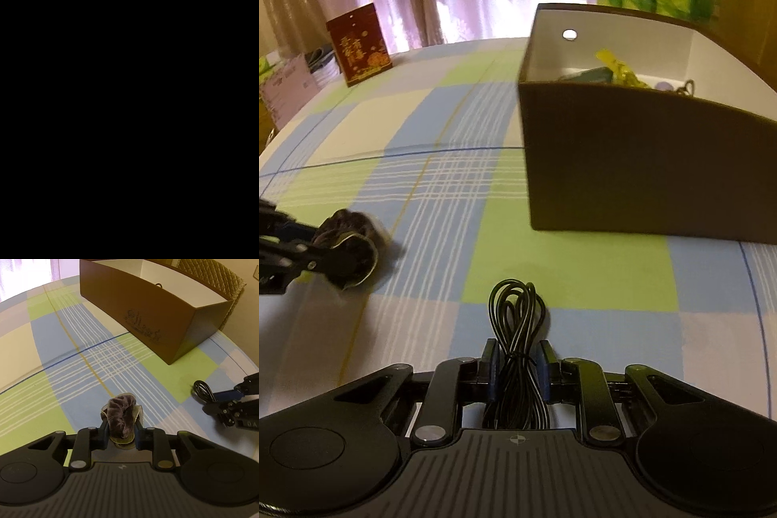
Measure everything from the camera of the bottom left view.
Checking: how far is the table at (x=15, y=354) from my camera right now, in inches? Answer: Its depth is about 8.2 in.
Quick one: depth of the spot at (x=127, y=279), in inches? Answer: Its depth is about 7.7 in.
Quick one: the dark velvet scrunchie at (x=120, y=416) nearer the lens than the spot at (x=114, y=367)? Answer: Yes.
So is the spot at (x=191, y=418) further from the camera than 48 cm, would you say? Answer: No.
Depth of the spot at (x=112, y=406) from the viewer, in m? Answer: I'd estimate 0.127 m.
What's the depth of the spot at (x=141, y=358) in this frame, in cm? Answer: That's 24.1 cm.
